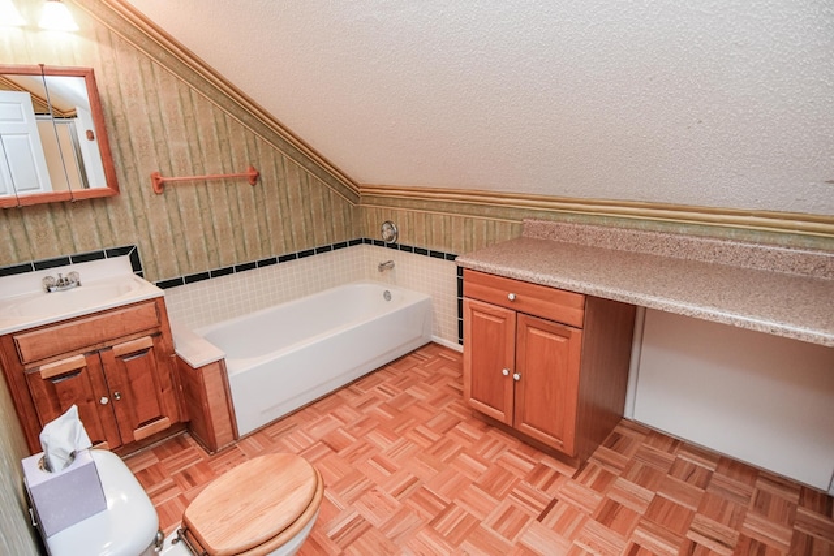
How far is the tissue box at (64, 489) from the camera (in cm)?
103.4
